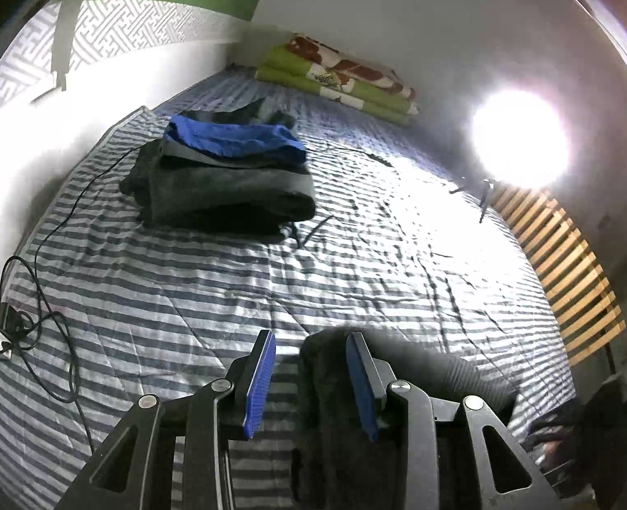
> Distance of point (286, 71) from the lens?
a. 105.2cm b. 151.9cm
a
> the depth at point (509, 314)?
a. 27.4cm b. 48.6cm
b
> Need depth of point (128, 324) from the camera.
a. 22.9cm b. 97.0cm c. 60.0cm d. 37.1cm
a
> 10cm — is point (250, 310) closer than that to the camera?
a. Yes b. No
b
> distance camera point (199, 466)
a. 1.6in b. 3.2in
a
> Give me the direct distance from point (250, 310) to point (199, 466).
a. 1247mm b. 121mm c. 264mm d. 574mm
c
